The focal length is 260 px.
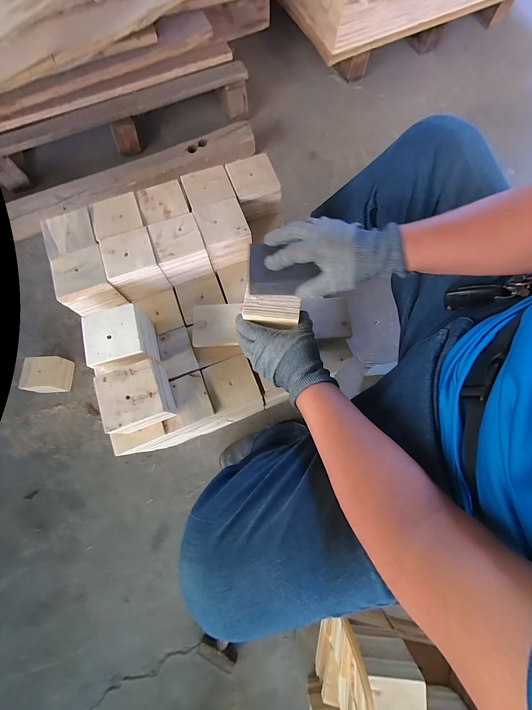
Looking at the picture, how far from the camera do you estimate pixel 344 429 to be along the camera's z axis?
0.305 meters

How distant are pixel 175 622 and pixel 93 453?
490 mm

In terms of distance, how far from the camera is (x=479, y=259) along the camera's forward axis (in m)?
0.316

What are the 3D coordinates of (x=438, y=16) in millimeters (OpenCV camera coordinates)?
(679, -1331, 1024)

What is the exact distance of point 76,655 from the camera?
2.234 feet

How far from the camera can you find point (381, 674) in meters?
0.397

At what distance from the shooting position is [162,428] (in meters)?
0.470

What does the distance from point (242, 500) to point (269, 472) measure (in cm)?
4.5

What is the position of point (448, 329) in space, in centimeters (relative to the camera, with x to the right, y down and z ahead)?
(22.9, -3.2, 32.7)

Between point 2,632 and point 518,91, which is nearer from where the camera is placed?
point 2,632

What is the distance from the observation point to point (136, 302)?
540 mm

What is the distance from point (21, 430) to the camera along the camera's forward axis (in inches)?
31.37

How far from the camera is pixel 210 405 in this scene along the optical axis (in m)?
0.480

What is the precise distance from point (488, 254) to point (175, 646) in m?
1.054

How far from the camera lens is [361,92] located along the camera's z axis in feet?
3.609

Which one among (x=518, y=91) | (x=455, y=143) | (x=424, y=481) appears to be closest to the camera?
(x=424, y=481)

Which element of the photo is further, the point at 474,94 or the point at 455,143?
the point at 474,94

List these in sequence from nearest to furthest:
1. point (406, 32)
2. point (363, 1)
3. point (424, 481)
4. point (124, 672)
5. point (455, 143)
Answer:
point (424, 481), point (455, 143), point (124, 672), point (363, 1), point (406, 32)

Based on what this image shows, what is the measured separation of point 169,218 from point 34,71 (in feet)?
1.937

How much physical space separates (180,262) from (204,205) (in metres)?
0.129

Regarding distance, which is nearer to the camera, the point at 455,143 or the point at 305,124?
the point at 455,143

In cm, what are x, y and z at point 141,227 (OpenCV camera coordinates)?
(-23.6, -24.2, 49.3)

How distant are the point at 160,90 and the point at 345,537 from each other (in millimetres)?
1348
